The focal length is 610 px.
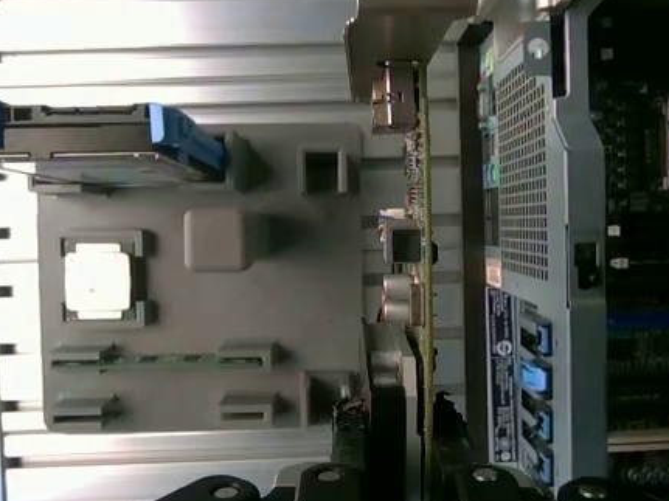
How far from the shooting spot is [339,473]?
109 millimetres

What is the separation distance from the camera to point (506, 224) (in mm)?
350

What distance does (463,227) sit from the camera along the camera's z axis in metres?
0.406

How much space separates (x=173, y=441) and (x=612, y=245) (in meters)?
0.329

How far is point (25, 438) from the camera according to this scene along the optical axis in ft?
1.437

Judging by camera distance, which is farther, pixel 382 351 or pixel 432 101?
pixel 432 101

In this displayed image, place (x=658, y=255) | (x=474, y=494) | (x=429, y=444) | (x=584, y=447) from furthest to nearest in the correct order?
(x=658, y=255)
(x=584, y=447)
(x=429, y=444)
(x=474, y=494)

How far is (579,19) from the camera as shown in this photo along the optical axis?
264mm

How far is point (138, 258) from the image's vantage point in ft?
1.366

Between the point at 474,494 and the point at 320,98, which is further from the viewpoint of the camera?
the point at 320,98

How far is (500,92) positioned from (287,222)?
16.3 cm

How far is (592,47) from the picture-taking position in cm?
38.8

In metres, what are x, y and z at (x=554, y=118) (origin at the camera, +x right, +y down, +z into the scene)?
(0.098, -0.059, 0.265)

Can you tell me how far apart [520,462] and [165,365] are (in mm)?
243

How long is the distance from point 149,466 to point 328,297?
17.3 centimetres

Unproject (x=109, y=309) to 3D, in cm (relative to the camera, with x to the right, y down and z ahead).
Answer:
(-14.7, 3.9, 40.9)

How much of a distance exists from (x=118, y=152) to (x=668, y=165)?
341 mm

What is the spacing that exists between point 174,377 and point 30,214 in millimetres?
150

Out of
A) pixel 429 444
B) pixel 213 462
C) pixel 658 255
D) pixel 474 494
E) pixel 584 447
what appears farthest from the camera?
pixel 213 462

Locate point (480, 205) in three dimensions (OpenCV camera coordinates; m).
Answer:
(0.097, -0.030, 0.402)

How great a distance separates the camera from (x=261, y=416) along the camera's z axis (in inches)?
15.93

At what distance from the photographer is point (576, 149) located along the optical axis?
251 mm
